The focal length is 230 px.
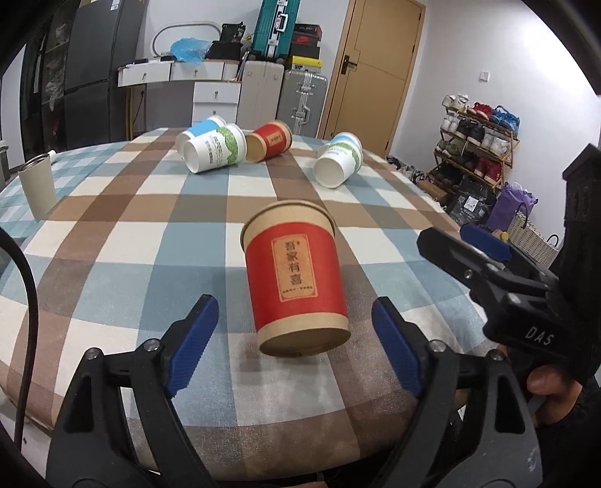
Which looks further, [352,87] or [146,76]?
[352,87]

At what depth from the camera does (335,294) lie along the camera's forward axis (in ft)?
0.41

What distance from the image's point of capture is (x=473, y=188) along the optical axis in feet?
4.18

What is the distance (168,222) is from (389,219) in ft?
0.99

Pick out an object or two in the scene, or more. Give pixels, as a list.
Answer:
- grey tumbler (35,184)

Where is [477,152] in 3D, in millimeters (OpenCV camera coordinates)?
(1502, -694, 1370)

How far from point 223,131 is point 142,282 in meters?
0.27

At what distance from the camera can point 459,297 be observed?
0.705 feet

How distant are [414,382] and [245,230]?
0.14 meters

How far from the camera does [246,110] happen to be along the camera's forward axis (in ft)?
5.06

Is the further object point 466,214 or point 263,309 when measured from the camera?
point 466,214

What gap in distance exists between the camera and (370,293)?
201mm

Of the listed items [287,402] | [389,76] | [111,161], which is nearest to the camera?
[287,402]

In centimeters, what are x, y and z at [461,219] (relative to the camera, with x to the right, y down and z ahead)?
(114.4, -11.7, 129.3)

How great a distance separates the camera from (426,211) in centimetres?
39.5

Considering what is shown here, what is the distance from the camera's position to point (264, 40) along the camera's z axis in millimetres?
1255

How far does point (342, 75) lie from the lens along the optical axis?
1939 millimetres

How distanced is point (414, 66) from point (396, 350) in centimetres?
314.5
